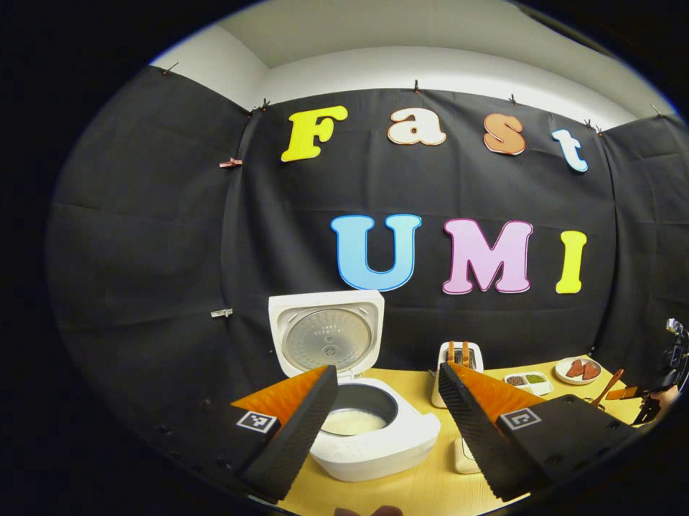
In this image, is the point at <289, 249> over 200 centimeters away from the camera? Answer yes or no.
no
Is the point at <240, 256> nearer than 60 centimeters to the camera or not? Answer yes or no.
no
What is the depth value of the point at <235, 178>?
About 93.1 centimeters.
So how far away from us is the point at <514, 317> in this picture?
That's 64.1 centimeters.
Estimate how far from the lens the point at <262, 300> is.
It's about 90.9 centimeters away.
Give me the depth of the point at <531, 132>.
57.7 centimeters or so.
